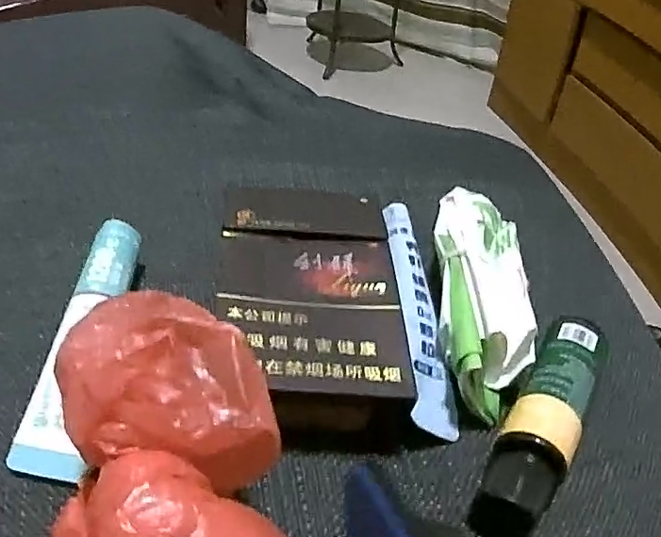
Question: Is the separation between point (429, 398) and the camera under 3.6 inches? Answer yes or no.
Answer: No.

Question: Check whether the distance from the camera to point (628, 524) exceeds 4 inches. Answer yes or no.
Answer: Yes.

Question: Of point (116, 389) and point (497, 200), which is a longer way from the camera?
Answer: Point (497, 200).

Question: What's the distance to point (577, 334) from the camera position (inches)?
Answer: 6.7 inches.

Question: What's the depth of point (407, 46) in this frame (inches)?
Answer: 77.1 inches.

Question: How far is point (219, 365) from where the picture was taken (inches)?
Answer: 4.5 inches.

